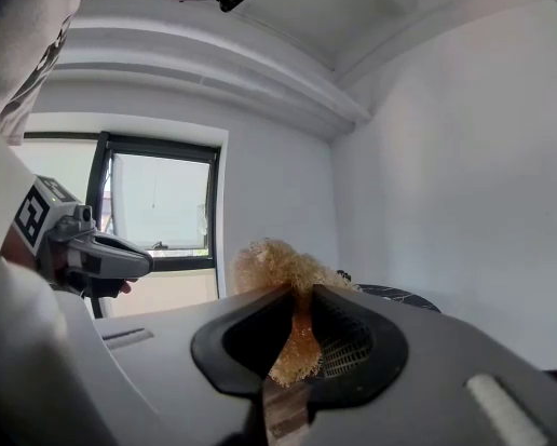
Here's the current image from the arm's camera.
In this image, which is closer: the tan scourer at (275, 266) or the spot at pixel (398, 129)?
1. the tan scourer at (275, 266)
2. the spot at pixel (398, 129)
1
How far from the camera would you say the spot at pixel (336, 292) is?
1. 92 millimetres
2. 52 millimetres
1
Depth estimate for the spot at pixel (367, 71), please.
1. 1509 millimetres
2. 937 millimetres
2
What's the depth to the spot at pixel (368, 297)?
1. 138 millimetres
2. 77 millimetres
2
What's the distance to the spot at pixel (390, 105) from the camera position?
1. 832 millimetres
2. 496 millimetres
1
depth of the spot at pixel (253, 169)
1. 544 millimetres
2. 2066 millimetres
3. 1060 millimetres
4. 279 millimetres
3
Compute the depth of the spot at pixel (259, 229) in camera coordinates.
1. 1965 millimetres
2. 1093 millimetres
2
